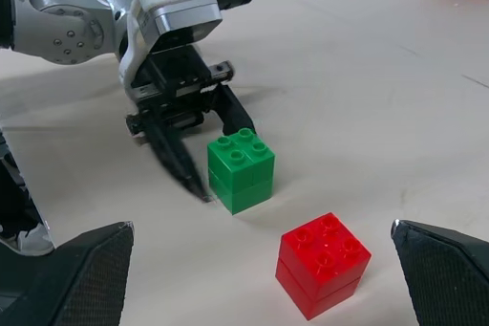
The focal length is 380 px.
in the photo, does the green cube at <242, 171> have to go down or up to get to the red cube at <324, 263>?
Answer: down
Check this for me: is the red cube at <324, 263> wider than 21 mm? Answer yes or no.
Answer: yes
Is the green cube at <242, 171> too wide for gripper fingers that max out at 70 mm? Answer yes or no.
Answer: no
Against the green cube at <242, 171>, is the red cube at <324, 263> positioned right or left in this shot?
Answer: right
